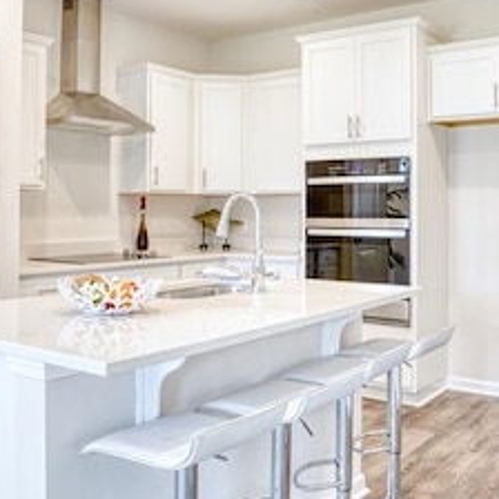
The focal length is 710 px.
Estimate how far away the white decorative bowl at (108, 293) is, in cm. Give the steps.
Edge pixels: (57, 288), (156, 296)
True span ≈ 31.0 cm
Apparent span = √((156 - 57)² + (296 - 288)²) = 99 px
Depth = focal length × true span / apparent span = 710 × 31.0 / 99 = 222.3 cm
